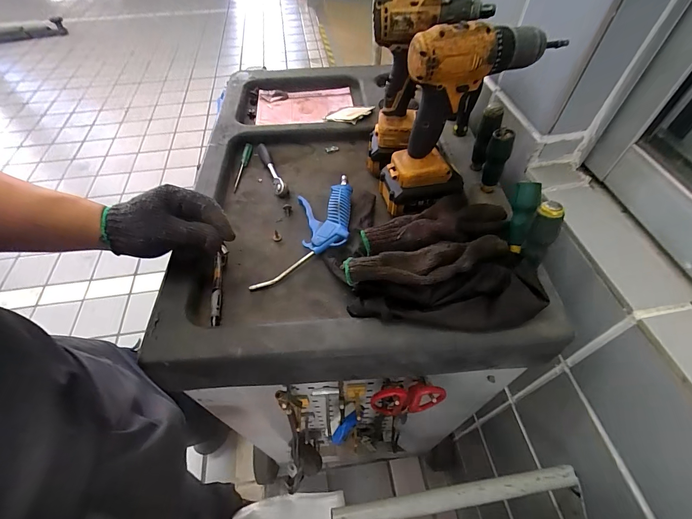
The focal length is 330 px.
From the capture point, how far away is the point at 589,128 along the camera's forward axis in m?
0.481

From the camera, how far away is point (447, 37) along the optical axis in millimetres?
343

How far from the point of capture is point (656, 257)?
0.423m

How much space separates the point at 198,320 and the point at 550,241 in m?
0.409

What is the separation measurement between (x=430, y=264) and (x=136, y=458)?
0.418m

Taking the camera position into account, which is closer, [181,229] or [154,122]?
[181,229]

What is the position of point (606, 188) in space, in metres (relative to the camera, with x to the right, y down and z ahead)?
(0.393, -0.106, 0.499)

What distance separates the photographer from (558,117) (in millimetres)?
458

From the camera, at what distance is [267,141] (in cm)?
62.2

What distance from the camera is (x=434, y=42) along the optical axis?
0.342m

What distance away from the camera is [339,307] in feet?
1.366

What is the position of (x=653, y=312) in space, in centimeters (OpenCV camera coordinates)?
(34.2, 5.9, 36.9)

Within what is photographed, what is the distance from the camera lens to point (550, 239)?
363 millimetres

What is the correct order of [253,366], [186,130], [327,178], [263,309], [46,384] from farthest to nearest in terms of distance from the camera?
[186,130]
[327,178]
[263,309]
[253,366]
[46,384]

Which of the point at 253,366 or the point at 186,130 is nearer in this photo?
the point at 253,366

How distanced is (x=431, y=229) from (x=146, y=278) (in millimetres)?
1510

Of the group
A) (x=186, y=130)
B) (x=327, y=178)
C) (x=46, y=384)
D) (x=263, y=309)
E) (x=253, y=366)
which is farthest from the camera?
(x=186, y=130)

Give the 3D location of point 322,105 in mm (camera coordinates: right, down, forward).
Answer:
(-51, -340, 734)

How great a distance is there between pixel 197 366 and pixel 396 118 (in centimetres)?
43.0

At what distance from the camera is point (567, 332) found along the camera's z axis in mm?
363

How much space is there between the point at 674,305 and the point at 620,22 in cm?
31.9

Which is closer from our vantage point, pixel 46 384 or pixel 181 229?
pixel 46 384

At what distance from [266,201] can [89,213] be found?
23.4 cm
